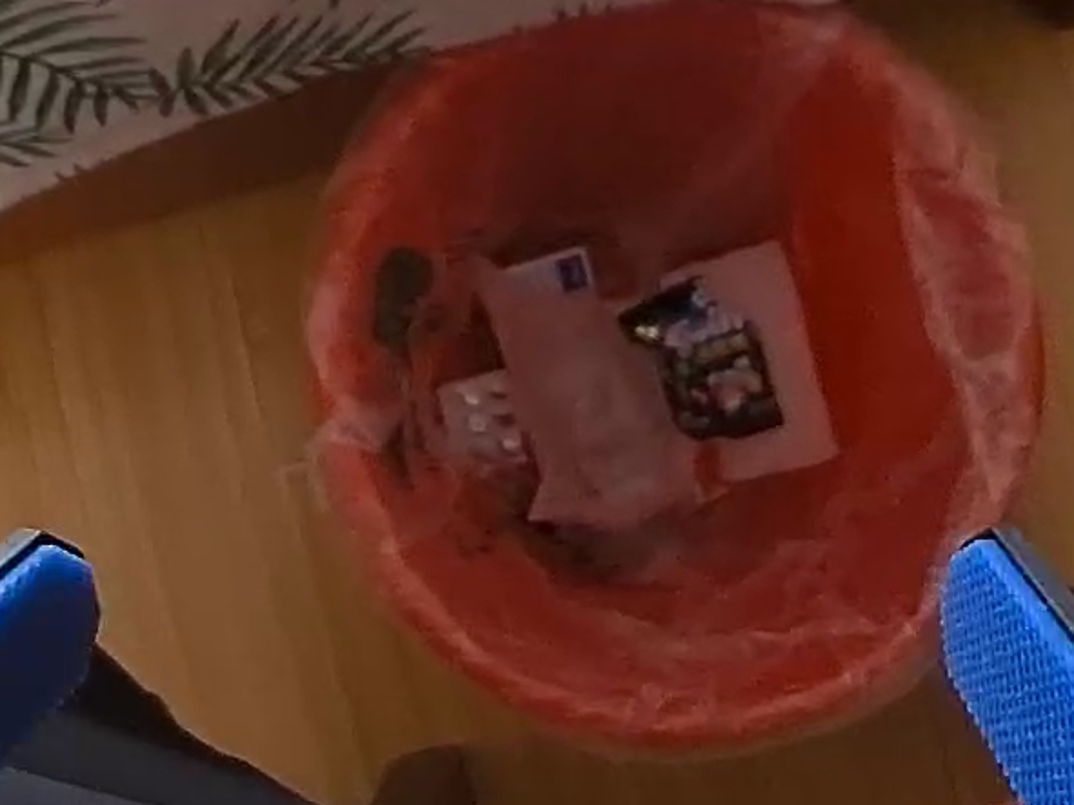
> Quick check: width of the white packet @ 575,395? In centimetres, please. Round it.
8cm
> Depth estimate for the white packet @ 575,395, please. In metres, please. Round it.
0.60m
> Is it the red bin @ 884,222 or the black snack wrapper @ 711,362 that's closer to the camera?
the red bin
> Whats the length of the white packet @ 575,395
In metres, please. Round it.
0.16m
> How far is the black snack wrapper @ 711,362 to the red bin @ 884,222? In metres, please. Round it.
0.16m
